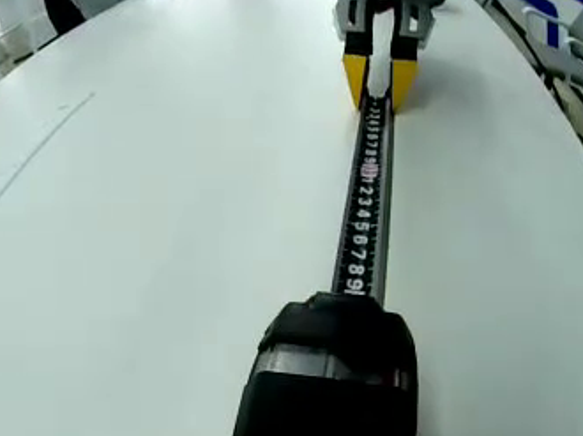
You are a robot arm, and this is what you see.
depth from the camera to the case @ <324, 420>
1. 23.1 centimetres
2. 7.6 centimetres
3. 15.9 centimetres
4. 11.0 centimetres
2.
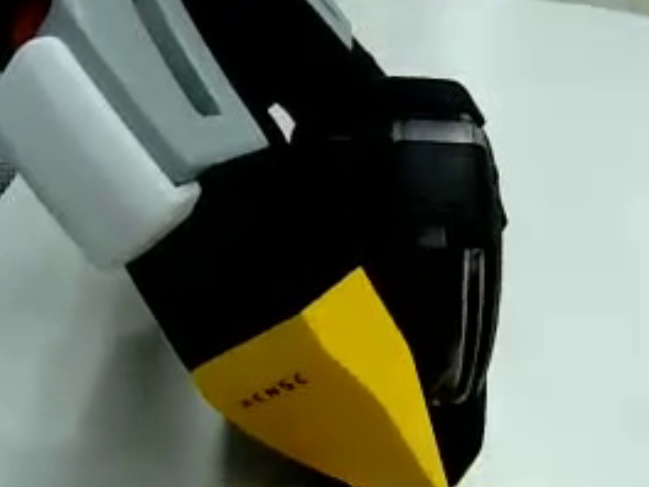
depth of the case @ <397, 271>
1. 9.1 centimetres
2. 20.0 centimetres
1.
